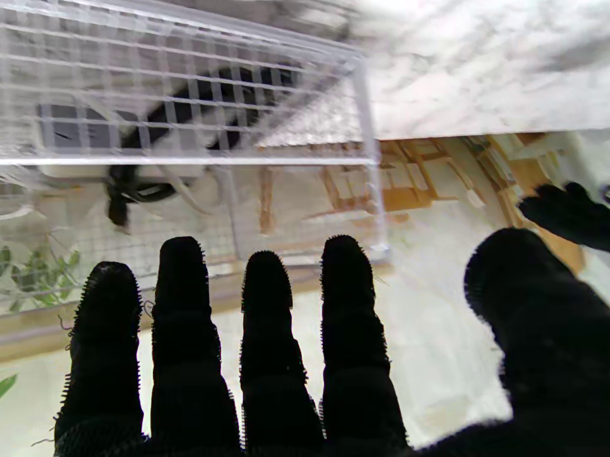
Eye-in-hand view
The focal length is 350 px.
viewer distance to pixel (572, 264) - 101.9 centimeters.
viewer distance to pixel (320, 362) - 65.8 centimeters.
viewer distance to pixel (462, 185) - 92.1 centimeters.
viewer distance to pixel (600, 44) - 36.9 centimeters.
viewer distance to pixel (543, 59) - 38.5 centimeters.
